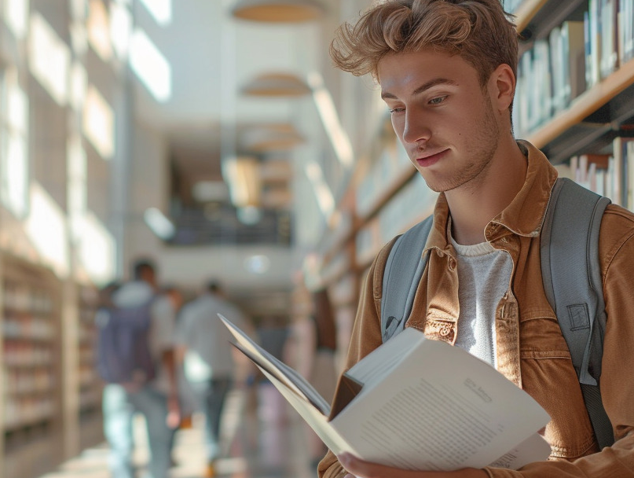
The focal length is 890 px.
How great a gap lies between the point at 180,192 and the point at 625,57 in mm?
34451

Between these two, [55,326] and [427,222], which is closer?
[427,222]

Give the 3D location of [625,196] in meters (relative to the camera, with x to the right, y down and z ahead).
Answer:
(0.79, -0.11, 2.38)

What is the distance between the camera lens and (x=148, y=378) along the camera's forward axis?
20.5 feet

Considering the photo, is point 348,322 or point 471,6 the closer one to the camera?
point 471,6

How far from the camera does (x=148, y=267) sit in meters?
6.64

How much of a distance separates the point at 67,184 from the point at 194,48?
34.5ft

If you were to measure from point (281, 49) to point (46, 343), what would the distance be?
13.4 m

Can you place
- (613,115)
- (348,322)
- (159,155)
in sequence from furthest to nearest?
(159,155) → (348,322) → (613,115)

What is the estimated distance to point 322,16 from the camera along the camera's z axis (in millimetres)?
12833

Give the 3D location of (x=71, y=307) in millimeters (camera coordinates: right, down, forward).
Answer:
(-3997, 1107, 14338)

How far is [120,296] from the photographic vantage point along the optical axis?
6480 millimetres

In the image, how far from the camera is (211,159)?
1266 inches

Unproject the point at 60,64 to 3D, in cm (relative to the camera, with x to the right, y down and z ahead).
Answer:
(-438, -298, 1506)

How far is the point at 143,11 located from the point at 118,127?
4410mm

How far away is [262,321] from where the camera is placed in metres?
36.1

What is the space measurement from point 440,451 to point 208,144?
28524mm

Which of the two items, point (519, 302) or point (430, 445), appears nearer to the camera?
point (430, 445)

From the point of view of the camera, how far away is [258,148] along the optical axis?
65.5 ft

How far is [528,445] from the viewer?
111cm

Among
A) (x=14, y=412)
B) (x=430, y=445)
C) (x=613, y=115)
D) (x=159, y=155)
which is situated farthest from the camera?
(x=159, y=155)

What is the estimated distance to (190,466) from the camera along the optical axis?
8350 millimetres

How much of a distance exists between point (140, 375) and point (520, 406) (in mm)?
5454
